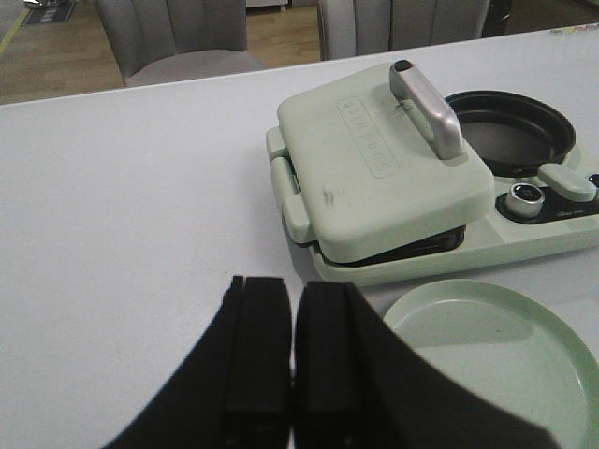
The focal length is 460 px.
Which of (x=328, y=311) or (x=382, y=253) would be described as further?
(x=382, y=253)

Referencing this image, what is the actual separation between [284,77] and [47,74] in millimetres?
2366

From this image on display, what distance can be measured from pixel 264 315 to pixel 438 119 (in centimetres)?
35.3

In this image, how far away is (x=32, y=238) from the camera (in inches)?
21.38

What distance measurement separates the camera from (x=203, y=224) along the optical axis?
0.553 m

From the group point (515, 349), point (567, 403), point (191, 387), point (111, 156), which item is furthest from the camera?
point (111, 156)

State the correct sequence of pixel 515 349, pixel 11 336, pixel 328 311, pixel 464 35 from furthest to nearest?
pixel 464 35 > pixel 11 336 > pixel 515 349 > pixel 328 311

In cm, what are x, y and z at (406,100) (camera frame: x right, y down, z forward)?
(11.4, -11.1, 49.5)

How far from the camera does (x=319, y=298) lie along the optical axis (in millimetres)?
103

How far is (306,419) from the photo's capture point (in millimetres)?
76

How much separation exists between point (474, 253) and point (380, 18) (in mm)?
1064

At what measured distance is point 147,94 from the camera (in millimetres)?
801

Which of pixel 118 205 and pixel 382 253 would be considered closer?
pixel 382 253

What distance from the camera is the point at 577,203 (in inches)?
18.51

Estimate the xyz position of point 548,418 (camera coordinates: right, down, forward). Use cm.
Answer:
(19.5, 16.9, 36.3)

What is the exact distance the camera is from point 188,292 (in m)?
0.476

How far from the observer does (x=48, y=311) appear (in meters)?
0.462

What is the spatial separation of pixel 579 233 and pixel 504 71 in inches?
18.74

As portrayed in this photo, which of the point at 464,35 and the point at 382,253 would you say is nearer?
the point at 382,253

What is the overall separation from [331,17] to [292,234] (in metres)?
0.932

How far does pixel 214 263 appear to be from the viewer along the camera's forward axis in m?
0.505

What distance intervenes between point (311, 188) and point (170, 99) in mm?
446

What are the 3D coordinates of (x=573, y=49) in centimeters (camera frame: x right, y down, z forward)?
(52.5, -29.8, 89.0)
